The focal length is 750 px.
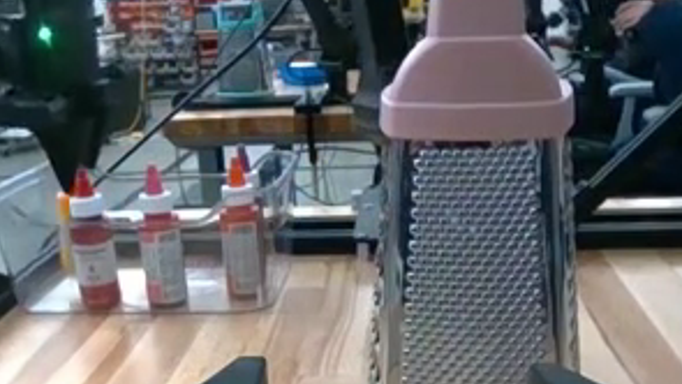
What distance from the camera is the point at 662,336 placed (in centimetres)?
54.9

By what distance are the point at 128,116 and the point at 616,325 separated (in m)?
0.442

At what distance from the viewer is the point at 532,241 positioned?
1.049ft

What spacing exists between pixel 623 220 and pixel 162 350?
1.610 ft

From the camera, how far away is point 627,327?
566mm

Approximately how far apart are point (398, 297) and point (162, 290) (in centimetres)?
35.6

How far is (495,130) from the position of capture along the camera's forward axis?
1.027 feet

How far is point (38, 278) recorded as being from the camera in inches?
26.11

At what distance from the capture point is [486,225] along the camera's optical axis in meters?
0.319

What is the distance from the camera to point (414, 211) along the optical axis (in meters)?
0.327

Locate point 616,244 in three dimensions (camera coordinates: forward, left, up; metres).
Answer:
(0.754, -0.277, -0.053)

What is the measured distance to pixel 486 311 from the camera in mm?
323

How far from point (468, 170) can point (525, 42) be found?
5.6 centimetres

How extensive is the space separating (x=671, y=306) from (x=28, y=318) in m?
0.544

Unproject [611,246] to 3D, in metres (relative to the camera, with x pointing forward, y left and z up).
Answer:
(0.756, -0.273, -0.056)

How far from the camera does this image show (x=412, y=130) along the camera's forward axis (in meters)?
0.320

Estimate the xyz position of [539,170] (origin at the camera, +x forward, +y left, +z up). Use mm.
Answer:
(319, -84, 9)

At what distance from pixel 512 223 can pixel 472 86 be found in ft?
0.194

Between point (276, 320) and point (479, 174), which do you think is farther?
point (276, 320)
